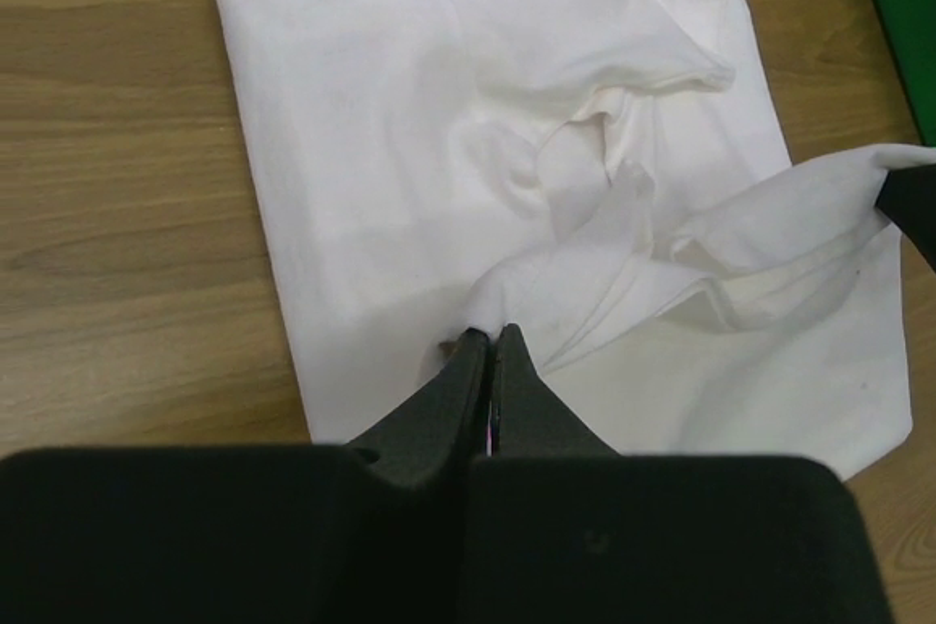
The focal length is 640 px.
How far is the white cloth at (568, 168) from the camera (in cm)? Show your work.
Real span: about 22.3 cm
Opposite edges: (252, 168), (873, 168)
Span in the image = 873 - 252 = 621 px
Distance = focal length * real span / span in the image = 640 * 22.3 / 621 = 23.0 cm
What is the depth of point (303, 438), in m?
0.20
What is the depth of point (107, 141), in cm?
19.5
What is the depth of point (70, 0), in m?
0.20
